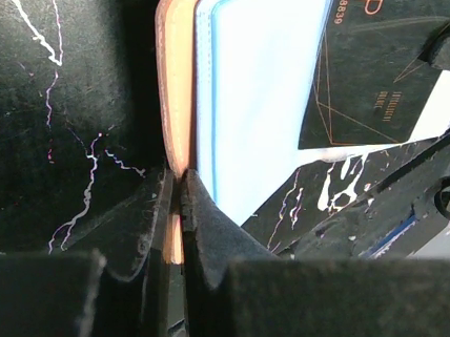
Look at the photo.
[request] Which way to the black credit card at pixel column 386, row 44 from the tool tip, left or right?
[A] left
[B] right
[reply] B
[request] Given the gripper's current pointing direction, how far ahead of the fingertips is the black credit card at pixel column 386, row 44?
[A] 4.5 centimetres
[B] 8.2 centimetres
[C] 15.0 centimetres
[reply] A
